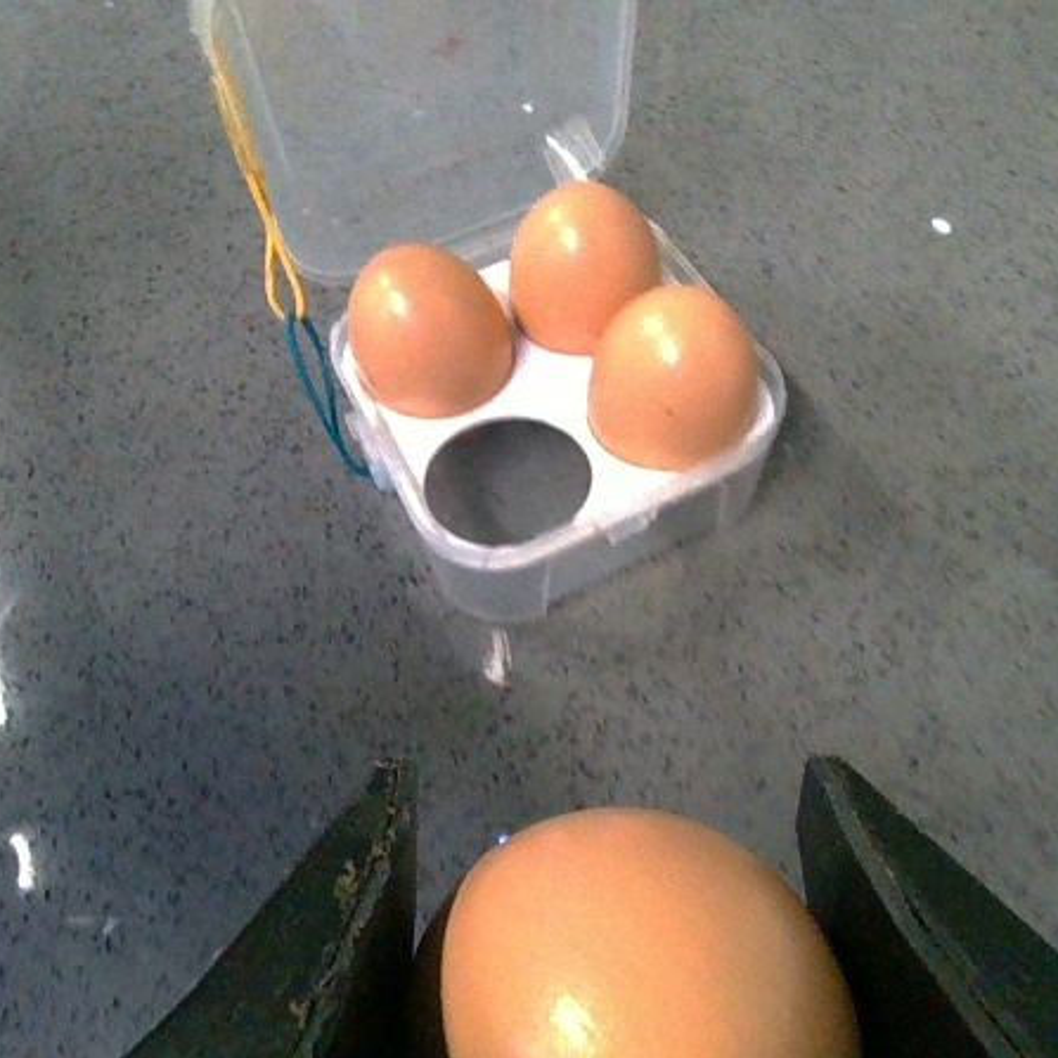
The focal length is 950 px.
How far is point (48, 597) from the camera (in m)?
0.27
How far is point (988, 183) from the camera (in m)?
0.32
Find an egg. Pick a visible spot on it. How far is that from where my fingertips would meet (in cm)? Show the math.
Where the fingertips would meet: pixel (586, 792), depth ≈ 10.0 cm
Egg: pixel (623, 976), depth ≈ 7.5 cm
Ahead = object depth − fingertip depth = 7.5 − 10.0 = -2.5 cm
Right of the fingertips ≈ 0.1 cm
Down from the fingertips ≈ 0.9 cm
Total distance = √(ahead² + right² + down²) = √((-2.5)² + 0.1² + 0.9²) = 2.7 cm
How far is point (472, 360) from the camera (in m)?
0.24
